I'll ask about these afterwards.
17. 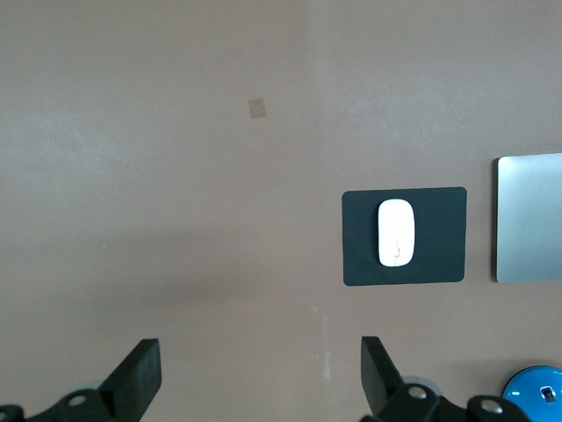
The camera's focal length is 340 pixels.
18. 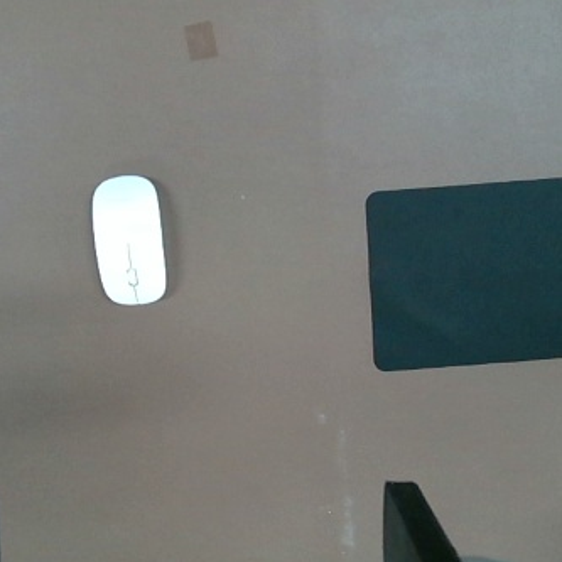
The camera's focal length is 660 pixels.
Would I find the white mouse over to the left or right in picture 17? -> Right.
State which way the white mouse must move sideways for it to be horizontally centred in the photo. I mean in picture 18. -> Right.
